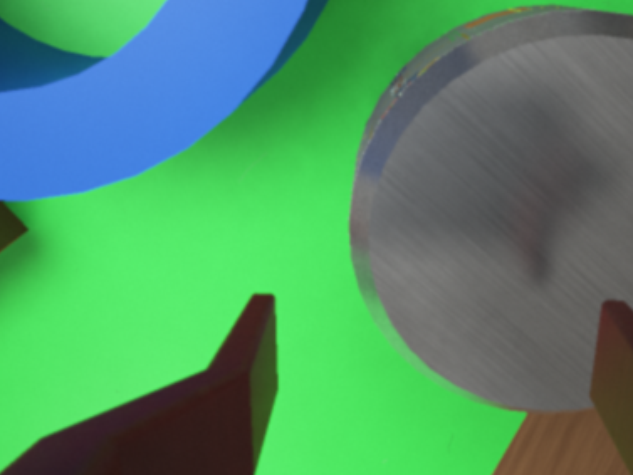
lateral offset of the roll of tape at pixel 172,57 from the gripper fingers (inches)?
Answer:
Just about 1.6 in to the left.
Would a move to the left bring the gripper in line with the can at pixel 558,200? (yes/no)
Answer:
No.
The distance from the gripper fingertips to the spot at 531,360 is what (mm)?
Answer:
Around 34 mm, I'd say.
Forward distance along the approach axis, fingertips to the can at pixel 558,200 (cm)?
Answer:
Something like 2.0 cm.
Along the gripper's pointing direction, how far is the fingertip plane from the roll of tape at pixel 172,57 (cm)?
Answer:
0.7 cm or so.
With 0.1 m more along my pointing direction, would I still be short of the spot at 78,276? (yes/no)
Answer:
No.
